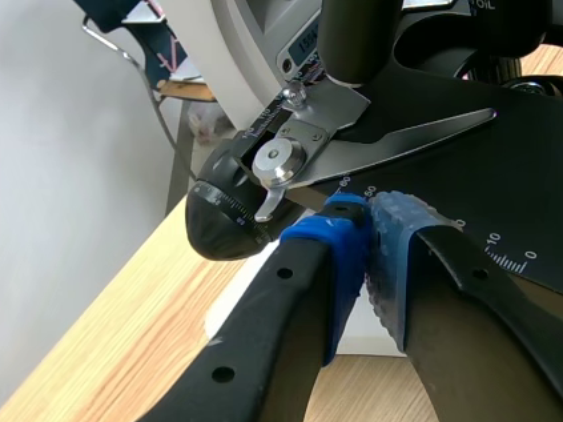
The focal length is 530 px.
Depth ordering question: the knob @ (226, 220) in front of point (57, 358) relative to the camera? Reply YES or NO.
YES
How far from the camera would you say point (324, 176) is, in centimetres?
16.0 centimetres
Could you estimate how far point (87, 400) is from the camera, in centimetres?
40.7 centimetres
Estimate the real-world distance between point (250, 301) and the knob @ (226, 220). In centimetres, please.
16.3 centimetres
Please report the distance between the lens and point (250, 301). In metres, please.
0.084 metres
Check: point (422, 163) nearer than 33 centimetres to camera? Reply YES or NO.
YES
